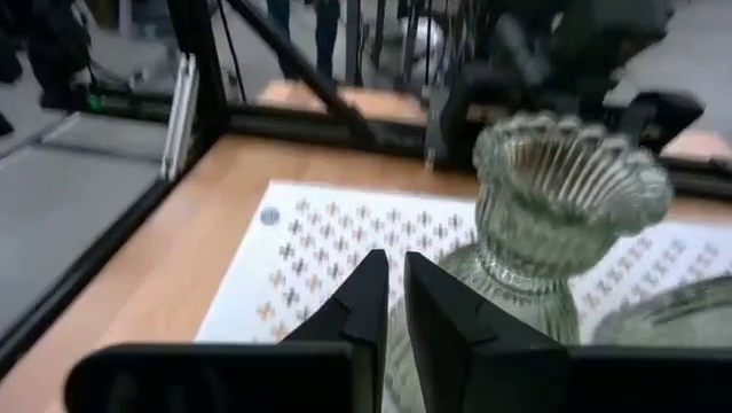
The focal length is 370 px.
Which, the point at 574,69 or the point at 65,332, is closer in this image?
the point at 574,69

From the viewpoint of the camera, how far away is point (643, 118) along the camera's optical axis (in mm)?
267

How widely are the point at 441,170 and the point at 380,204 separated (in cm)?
30.6

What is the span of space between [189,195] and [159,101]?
0.713 ft

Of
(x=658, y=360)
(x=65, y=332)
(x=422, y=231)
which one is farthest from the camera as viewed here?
(x=65, y=332)

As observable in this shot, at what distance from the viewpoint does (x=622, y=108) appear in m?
0.27

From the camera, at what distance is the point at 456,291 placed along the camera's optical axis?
0.254ft

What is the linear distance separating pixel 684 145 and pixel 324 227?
24.76 inches

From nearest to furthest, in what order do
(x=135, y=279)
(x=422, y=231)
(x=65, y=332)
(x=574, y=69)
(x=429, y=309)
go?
(x=429, y=309), (x=422, y=231), (x=574, y=69), (x=65, y=332), (x=135, y=279)

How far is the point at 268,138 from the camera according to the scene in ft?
1.72

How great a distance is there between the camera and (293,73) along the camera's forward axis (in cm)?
45.2

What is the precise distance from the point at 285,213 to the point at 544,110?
197mm

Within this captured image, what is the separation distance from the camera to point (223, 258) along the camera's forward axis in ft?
1.20

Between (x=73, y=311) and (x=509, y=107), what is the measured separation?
391 mm

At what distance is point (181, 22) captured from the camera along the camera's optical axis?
17.33 inches

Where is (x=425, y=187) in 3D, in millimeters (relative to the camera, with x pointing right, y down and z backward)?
(73, -23, -460)

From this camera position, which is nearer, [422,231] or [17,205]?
[422,231]

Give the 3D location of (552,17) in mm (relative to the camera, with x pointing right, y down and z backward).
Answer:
(158, -159, -312)

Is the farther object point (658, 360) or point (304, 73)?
point (304, 73)

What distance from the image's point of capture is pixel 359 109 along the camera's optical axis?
0.49 meters

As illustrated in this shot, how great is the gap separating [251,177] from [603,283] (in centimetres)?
39.3

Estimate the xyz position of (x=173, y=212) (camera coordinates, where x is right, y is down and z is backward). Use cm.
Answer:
(-21.4, 0.7, -41.0)

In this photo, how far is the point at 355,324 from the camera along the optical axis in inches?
2.53
